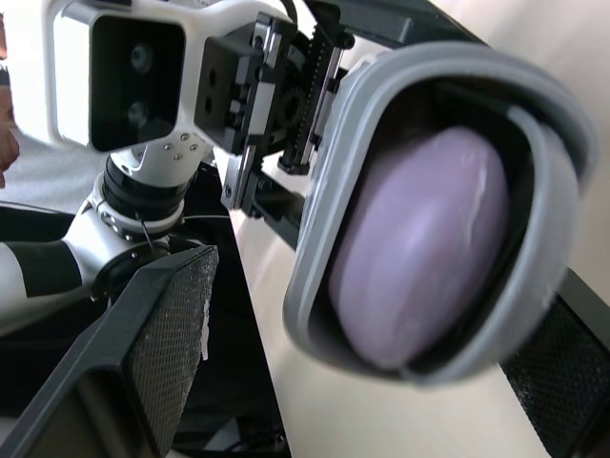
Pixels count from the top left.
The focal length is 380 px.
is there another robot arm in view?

yes

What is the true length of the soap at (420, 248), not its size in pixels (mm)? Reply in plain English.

I'd put the soap at (420, 248) at 40 mm.

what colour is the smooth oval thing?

light purple

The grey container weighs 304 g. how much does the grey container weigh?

The grey container weighs 304 g.

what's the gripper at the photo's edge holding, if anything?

nothing visible

